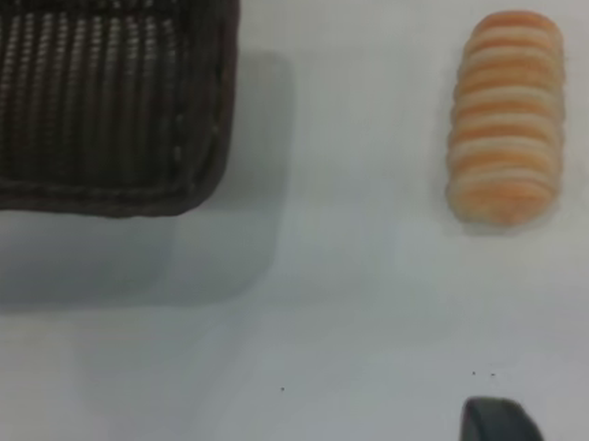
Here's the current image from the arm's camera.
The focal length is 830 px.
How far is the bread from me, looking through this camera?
Approx. 19 inches.
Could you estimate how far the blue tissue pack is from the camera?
No blue tissue pack in this image.
